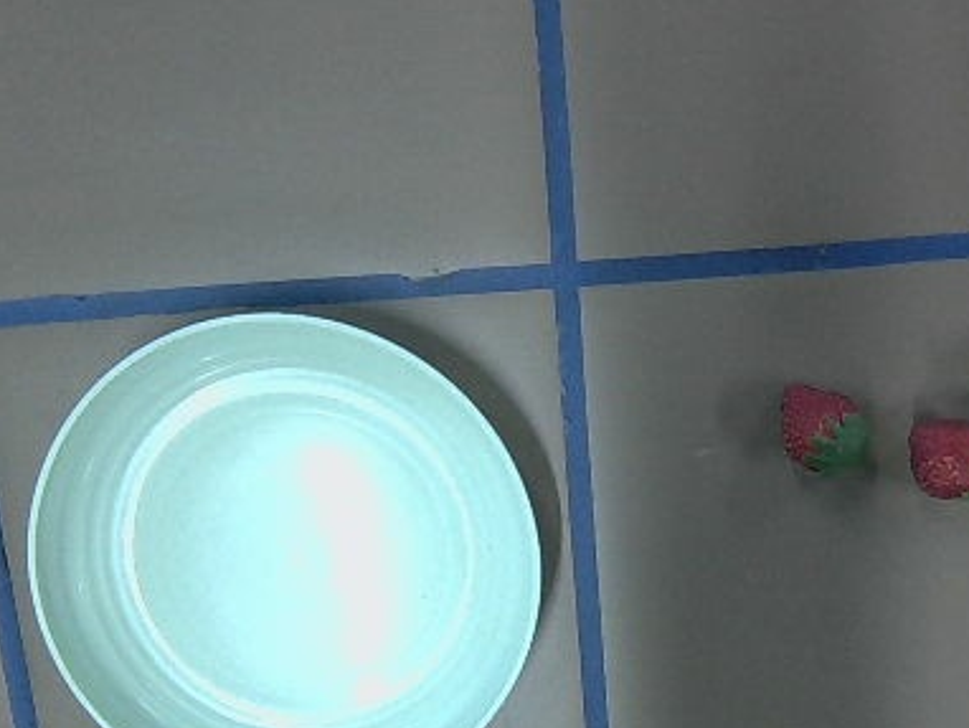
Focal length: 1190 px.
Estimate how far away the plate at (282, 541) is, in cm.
46.2
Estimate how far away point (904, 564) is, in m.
0.488
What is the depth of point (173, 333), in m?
0.441
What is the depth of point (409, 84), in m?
0.444
